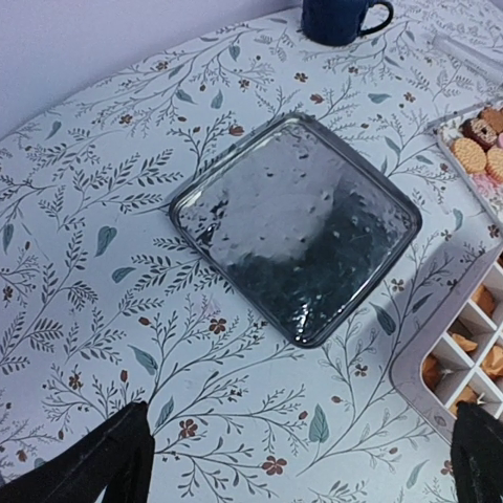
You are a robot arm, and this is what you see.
- The cookie at (465, 149) would vanish from the frame earliest under a pan in which direction, left or right?
- left
- Would packing the cookie at (465, 149) away shrink the tally of items left of the gripper in the camera's view?
- no
